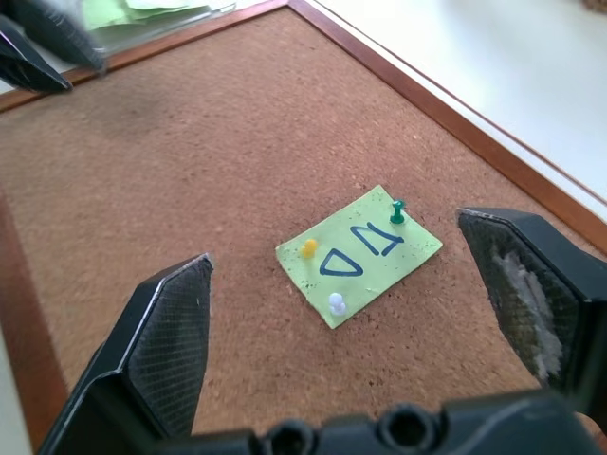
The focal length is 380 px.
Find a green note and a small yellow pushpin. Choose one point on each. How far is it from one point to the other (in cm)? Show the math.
Green note: pixel (365, 253), depth ≈ 20.6 cm
Small yellow pushpin: pixel (308, 248), depth ≈ 20.5 cm
Gap across the image ≈ 3.1 cm
Depth gap = 20.6 - 20.5 = 0.1 cm
Distance = √(gap across the image² + depth gap²) = √(3.1² + 0.1²) = 3.1 cm
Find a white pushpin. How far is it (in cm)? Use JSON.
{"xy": [338, 308], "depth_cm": 18.9}
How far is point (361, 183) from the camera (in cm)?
23.2
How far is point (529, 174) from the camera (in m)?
0.241
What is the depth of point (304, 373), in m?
0.173
